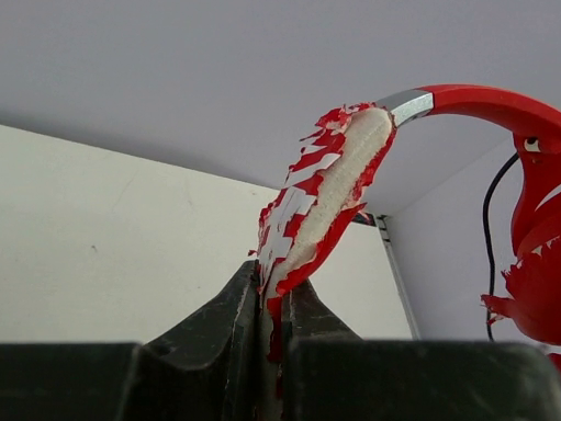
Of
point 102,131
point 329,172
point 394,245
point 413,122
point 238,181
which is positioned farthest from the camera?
point 394,245

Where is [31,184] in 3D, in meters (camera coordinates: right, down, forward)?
(-0.323, -0.033, 0.564)

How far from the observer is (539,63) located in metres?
0.653

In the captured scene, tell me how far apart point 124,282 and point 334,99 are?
1.301 ft

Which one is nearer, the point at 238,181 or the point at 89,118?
the point at 89,118

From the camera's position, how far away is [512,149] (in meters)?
0.799

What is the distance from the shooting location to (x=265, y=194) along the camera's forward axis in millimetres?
799

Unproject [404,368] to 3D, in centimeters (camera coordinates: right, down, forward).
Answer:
(0.9, 1.2, 3.2)

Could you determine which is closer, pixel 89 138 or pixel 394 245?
pixel 89 138

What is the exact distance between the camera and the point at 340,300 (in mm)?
767

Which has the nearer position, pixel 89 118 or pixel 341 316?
pixel 89 118

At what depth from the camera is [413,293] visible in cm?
92.7

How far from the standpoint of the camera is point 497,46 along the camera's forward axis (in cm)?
61.1

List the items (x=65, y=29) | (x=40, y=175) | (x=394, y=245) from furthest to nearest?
(x=394, y=245)
(x=40, y=175)
(x=65, y=29)

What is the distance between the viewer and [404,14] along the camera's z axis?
21.42 inches

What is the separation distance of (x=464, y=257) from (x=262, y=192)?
420 millimetres

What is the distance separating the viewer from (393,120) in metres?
0.119

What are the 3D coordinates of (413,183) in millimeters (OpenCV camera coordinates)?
(279, -56, 899)

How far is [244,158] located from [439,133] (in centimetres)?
35.0

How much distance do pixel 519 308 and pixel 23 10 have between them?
0.533 meters

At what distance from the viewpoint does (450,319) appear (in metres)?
0.843

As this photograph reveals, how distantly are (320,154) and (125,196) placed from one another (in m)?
0.565

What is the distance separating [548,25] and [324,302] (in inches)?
20.98
